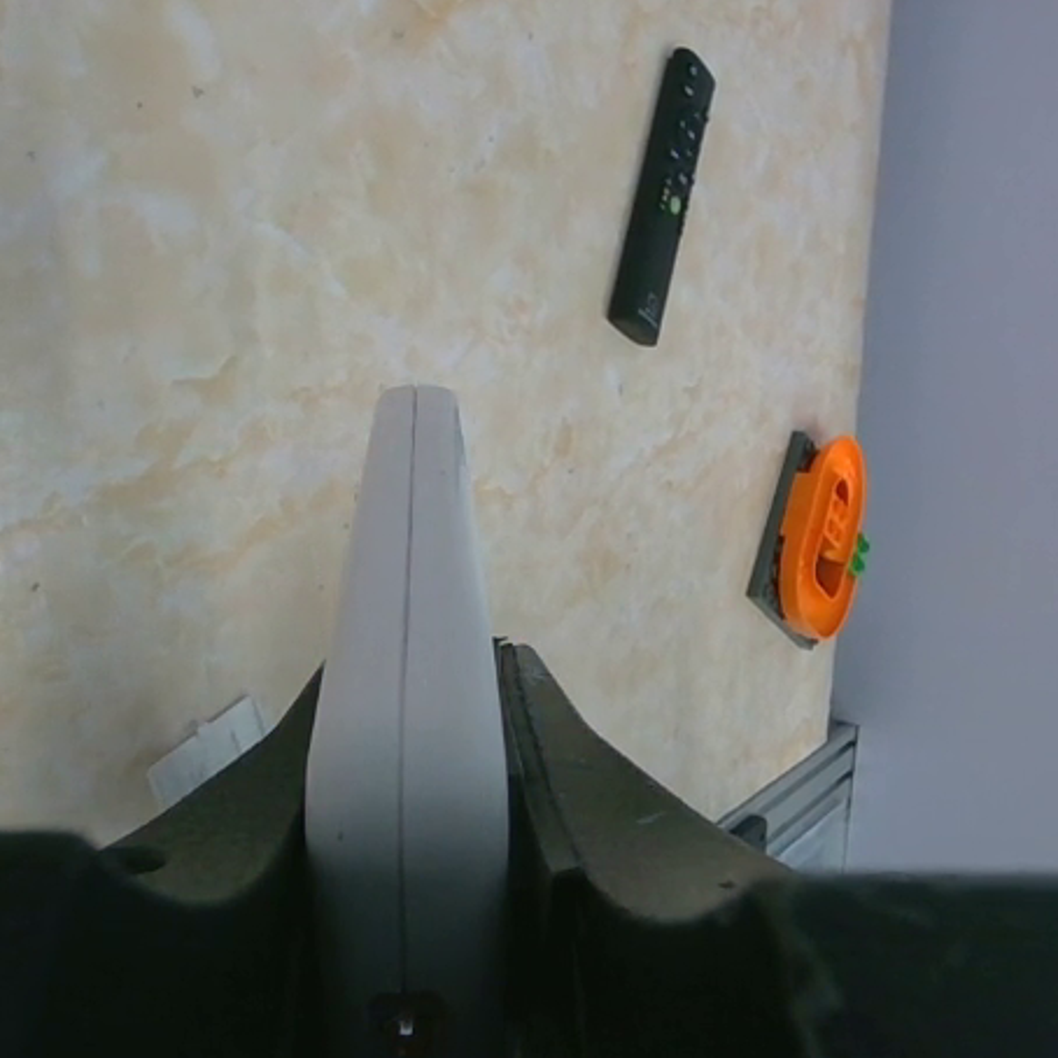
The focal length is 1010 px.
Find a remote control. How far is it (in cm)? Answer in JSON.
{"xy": [662, 194], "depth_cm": 52.3}
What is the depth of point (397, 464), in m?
0.148
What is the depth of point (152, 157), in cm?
31.3
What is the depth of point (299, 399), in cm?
37.1
